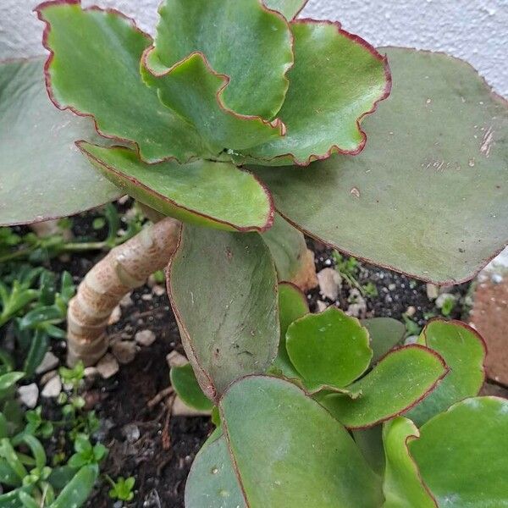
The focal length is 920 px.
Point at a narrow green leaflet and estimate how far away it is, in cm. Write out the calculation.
Position in the image: (189, 189)
Edge pixels: (80, 148), (272, 212)
Size in pixels = sqrt((272 - 80)^2 + (212 - 148)^2) = 202 px
True size ≈ 8.5 cm
Depth = focal length * true size / size in pixels = 920 * 8.5 / 202 = 38.7 cm
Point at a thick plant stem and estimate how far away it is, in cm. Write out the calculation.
Position in the image: (114, 287)
Edge pixels: (67, 360), (168, 218)
Size in pixels = sqrt((168 - 67)^2 + (360 - 218)^2) = 174 px
True size ≈ 9.4 cm
Depth = focal length * true size / size in pixels = 920 * 9.4 / 174 = 49.7 cm
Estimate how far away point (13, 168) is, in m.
0.428
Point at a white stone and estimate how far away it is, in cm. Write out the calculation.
Position in the image: (329, 283)
Edge pixels: (327, 268), (334, 300)
Size in pixels = sqrt((334 - 327)^2 + (300 - 268)^2) = 33 px
True size ≈ 2.4 cm
Depth = focal length * true size / size in pixels = 920 * 2.4 / 33 = 66.9 cm
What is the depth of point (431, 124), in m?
0.434
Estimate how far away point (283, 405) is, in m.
0.403
